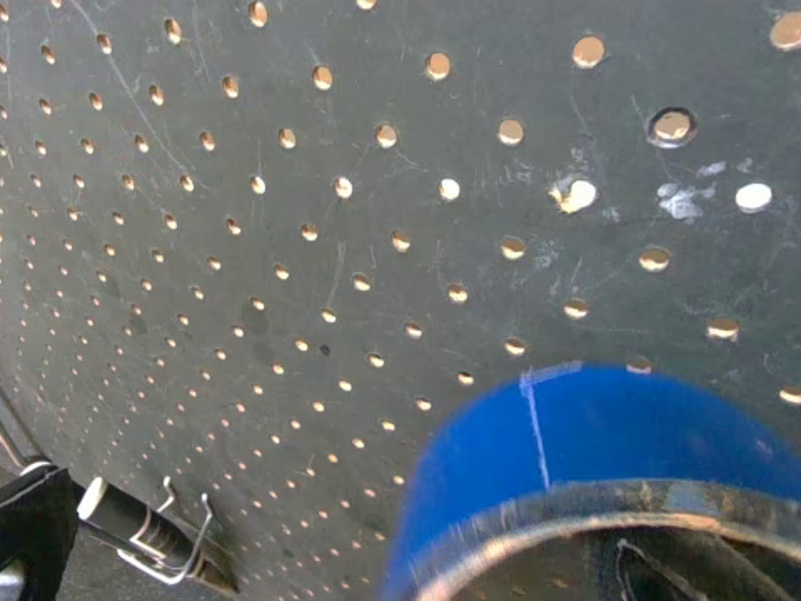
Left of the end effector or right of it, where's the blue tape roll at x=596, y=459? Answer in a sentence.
Measured against the claw, the blue tape roll at x=596, y=459 lies right.
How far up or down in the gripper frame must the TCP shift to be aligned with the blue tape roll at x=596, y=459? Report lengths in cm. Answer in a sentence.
Seen from the wrist camera, the blue tape roll at x=596, y=459 sits off the gripper axis vertically, at 0.4 cm up.
